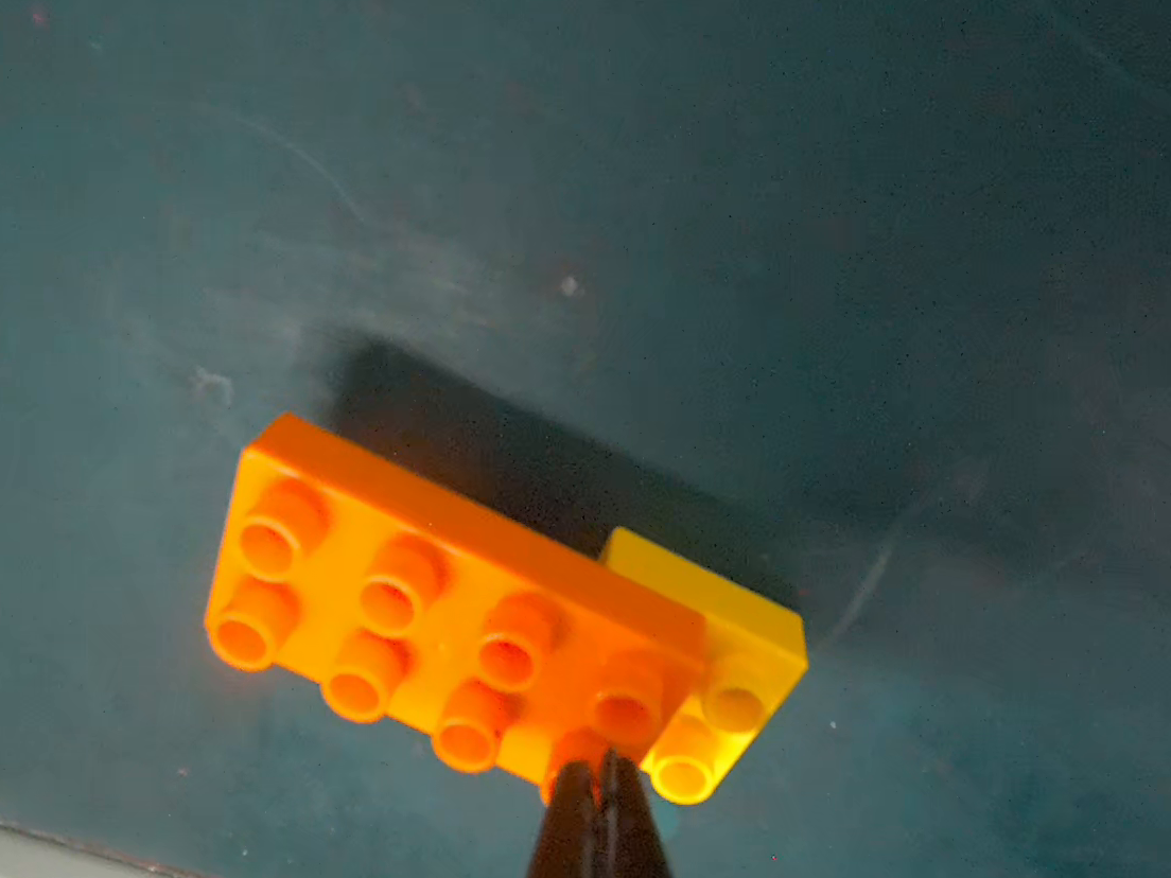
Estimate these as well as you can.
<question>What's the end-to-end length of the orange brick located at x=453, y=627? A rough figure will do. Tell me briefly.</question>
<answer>I'd put the orange brick located at x=453, y=627 at 61 mm.</answer>
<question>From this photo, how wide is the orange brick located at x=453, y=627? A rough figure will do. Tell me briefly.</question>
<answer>Around 32 mm across.</answer>
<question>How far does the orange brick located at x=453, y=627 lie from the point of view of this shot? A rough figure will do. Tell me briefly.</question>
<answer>Maybe 93 mm.</answer>
